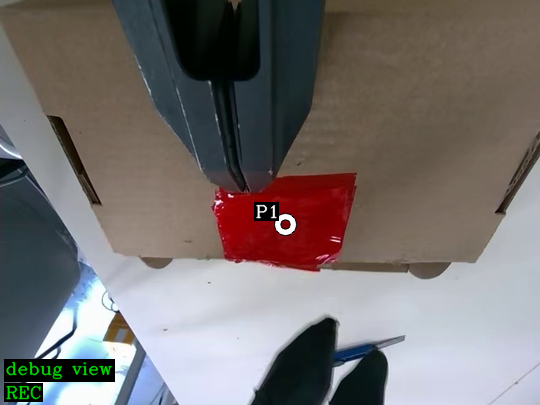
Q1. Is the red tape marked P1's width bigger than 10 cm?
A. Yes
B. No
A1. B

